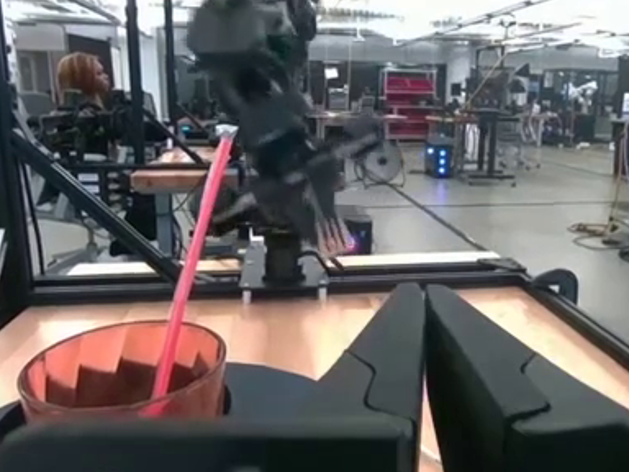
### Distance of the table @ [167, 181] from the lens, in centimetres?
Roughly 169.4 centimetres.

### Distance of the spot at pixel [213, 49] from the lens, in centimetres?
Roughly 43.7 centimetres.

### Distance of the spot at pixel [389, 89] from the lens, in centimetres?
Roughly 421.0 centimetres.

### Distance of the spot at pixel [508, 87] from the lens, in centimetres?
Roughly 420.9 centimetres.

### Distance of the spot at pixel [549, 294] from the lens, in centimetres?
Roughly 67.3 centimetres.

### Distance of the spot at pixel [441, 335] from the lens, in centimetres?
Roughly 8.0 centimetres.

